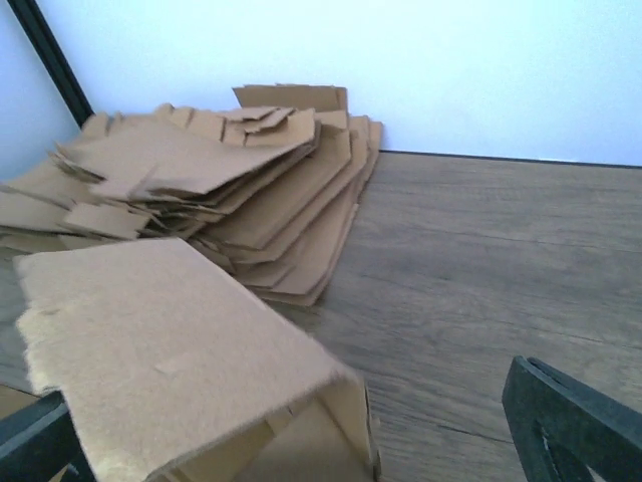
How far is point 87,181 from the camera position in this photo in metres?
0.511

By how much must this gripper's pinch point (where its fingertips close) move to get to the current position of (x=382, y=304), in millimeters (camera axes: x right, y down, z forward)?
(63, 31, 305)

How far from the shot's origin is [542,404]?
79 mm

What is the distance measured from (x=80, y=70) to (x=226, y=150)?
0.408 meters

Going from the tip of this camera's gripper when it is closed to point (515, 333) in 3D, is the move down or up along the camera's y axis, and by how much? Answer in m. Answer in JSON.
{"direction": "down", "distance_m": 0.051}

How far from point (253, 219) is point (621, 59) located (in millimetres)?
488

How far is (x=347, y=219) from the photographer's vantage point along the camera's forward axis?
19.52 inches

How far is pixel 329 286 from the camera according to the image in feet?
1.394

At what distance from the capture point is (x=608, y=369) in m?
0.323

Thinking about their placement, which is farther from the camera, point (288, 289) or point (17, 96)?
point (17, 96)

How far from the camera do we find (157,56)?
0.661 m

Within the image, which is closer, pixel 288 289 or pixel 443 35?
pixel 288 289

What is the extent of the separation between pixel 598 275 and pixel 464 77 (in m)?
0.309

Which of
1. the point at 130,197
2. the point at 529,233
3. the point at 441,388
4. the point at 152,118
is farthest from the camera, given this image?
the point at 152,118

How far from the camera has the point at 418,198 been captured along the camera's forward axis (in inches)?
20.50

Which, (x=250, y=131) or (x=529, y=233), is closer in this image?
(x=529, y=233)

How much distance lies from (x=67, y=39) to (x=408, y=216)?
0.682 meters

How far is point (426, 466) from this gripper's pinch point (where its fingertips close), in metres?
0.245

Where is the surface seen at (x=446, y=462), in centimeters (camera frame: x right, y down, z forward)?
(9.5, 16.4, 28.7)

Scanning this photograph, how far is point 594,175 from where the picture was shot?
1.685ft

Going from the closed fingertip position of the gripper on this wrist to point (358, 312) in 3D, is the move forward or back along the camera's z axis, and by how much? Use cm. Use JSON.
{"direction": "forward", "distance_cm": 30.1}

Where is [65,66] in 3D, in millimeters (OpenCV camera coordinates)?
(-475, -326, 725)

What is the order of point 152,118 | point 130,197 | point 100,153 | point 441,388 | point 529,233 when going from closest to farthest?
point 441,388, point 130,197, point 529,233, point 100,153, point 152,118

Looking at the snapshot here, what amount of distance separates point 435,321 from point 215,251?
0.235 metres

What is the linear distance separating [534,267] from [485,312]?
0.085m

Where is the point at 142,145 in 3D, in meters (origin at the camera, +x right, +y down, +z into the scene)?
(-0.260, -0.141, 0.574)

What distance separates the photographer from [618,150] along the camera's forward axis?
1.771 feet
